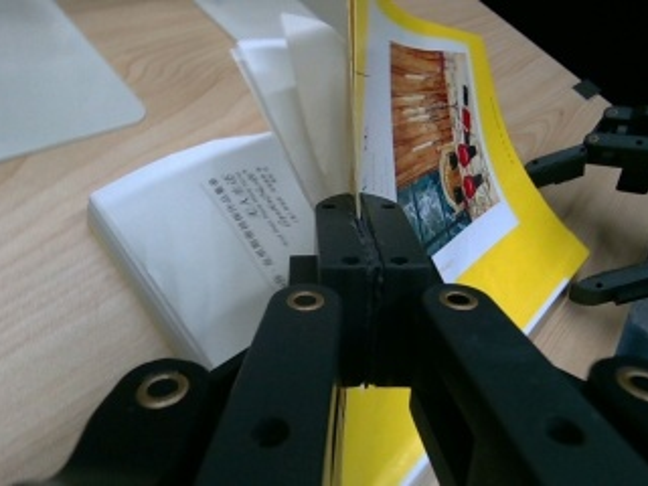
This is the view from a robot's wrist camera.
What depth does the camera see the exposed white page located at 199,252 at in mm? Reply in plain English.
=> From the viewpoint of this photo, the exposed white page located at 199,252 is 182 millimeters away.
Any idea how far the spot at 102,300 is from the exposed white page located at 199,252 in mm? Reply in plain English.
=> In the real scene, the spot at 102,300 and the exposed white page located at 199,252 are separated by 41 millimeters, point to point.
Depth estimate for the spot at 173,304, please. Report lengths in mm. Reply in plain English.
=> Judging by eye, the spot at 173,304 is 165 millimeters from the camera.
